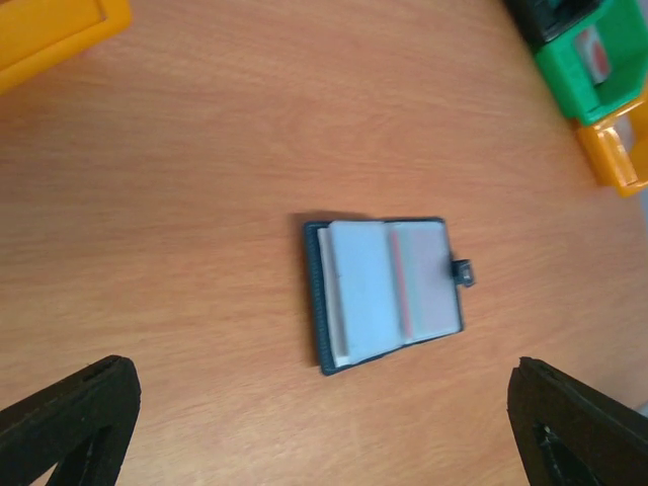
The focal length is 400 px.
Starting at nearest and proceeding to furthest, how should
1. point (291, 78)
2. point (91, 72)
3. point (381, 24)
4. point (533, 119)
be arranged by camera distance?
point (91, 72), point (291, 78), point (381, 24), point (533, 119)

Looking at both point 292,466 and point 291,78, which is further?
point 291,78

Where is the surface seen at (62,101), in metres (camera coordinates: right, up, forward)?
(-0.139, 0.074, 0.211)

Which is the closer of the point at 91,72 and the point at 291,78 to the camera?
the point at 91,72

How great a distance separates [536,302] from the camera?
43.3cm

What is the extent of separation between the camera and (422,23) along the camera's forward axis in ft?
1.304

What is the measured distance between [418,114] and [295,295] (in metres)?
0.215

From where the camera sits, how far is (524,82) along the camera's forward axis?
49.4 cm

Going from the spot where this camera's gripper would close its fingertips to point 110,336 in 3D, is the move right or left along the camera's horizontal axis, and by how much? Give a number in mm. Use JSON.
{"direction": "left", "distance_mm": 111}

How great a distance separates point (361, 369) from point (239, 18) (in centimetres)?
26.8

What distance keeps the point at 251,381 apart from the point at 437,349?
0.559 feet

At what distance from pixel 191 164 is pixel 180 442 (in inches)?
6.34

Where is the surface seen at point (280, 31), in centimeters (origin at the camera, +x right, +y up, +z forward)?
(-3.0, 15.7, 29.8)

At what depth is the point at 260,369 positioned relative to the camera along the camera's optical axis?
0.815ft

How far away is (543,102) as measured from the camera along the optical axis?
0.513 meters

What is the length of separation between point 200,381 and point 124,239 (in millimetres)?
91

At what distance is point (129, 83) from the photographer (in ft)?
0.758

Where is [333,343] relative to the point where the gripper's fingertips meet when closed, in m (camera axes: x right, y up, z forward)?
(0.008, -0.035, 0.169)

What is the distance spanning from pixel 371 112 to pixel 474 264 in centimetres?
17.5

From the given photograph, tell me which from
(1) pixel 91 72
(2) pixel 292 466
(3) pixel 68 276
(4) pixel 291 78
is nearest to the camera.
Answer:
(3) pixel 68 276

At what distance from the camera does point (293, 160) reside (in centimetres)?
28.6

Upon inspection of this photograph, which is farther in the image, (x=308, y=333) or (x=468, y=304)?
(x=468, y=304)

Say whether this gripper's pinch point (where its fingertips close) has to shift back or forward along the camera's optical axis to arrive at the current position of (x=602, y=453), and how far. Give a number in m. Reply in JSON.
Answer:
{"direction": "back", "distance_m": 0.031}

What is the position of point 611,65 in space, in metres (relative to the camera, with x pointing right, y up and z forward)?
(0.422, 0.254, 0.571)

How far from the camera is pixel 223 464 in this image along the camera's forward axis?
0.227 metres

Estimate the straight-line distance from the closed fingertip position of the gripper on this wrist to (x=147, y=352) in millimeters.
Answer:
155

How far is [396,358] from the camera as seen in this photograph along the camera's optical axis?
0.311m
